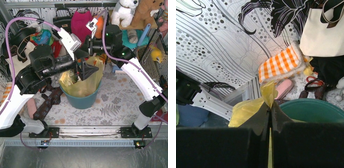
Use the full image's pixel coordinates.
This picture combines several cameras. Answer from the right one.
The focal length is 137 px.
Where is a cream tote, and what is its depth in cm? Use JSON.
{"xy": [332, 35], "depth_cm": 53.0}
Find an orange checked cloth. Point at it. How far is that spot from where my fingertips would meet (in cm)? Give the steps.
Where the fingertips would meet: pixel (269, 102), depth: about 14.9 cm
Orange checked cloth: pixel (279, 64), depth: about 70.8 cm
Ahead = object depth - fingertip depth = 70.8 - 14.9 = 55.9 cm
Right of the fingertips: about 5.1 cm
Down from the fingertips: about -12.9 cm
Straight-line distance = sqrt(ahead^2 + right^2 + down^2) = sqrt(55.9^2 + 5.1^2 + (-12.9)^2) = 57.6 cm
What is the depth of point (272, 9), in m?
0.598
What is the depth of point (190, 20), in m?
0.562
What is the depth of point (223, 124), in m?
0.823
